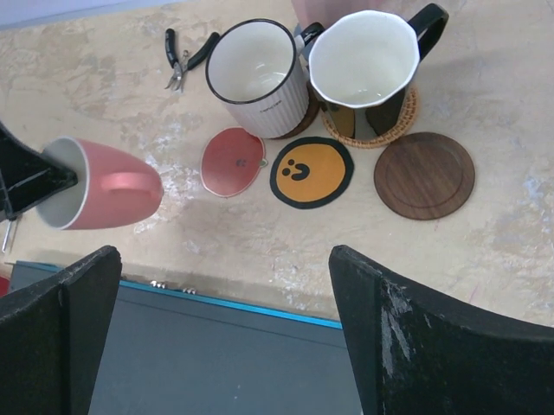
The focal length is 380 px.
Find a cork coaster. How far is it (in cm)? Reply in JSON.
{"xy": [373, 143], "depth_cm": 39.3}
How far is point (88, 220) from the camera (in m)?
0.319
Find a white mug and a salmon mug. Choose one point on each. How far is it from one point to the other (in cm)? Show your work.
White mug: at (255, 73), depth ~ 39.2 cm
Salmon mug: at (115, 194), depth ~ 31.8 cm
Gap in the image plane ~ 18.0 cm
Depth gap = 39.2 - 31.8 = 7.4 cm
Distance = sqrt(gap in the image plane**2 + depth gap**2) = sqrt(18.0**2 + 7.4**2) = 19.5 cm
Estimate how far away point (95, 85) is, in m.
0.560
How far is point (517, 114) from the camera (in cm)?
35.4
